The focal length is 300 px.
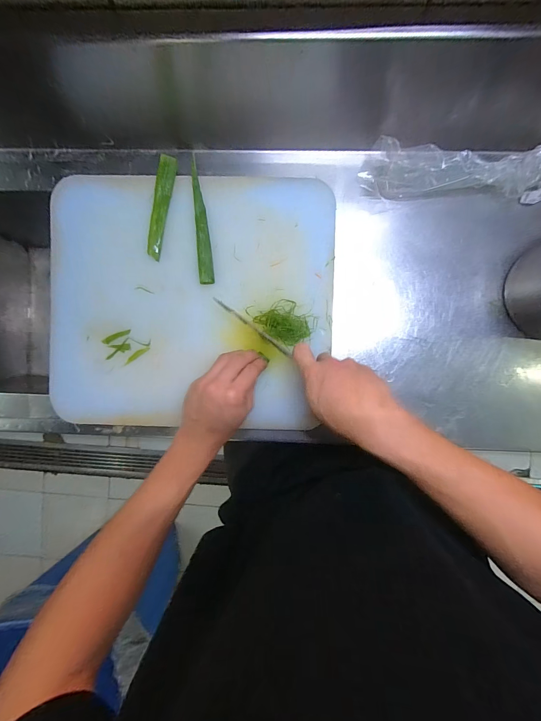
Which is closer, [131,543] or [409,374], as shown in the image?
[131,543]

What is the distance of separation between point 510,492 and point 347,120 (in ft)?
1.653

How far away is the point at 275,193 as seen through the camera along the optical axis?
0.411 m

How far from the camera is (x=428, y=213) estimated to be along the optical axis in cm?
43.6

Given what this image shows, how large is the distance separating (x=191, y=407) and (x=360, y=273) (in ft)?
0.995

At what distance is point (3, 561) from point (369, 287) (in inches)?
80.54

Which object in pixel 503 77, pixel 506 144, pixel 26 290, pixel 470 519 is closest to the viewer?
pixel 470 519

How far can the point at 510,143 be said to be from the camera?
419mm

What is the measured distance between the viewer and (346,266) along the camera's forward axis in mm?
445

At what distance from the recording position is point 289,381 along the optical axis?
41.9cm

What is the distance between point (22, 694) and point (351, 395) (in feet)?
1.134

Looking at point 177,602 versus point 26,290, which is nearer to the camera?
point 177,602

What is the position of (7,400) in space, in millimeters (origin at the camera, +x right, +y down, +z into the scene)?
(-407, 62, 471)

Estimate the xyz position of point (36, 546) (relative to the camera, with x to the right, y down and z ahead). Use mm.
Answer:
(-1145, 907, 1482)

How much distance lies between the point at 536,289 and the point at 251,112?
18.04 inches

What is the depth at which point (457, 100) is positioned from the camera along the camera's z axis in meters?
0.391

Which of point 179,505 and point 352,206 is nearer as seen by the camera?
point 179,505

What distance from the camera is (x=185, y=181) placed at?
40.6 centimetres

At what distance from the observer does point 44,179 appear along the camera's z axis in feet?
1.466

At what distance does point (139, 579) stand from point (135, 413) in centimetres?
20.0

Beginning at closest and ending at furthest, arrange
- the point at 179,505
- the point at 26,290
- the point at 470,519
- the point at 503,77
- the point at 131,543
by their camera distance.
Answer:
the point at 470,519 < the point at 131,543 < the point at 179,505 < the point at 503,77 < the point at 26,290

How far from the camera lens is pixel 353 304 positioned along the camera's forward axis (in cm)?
45.1

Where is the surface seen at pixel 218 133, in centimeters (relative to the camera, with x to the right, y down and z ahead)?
(-7.8, -34.2, 45.6)
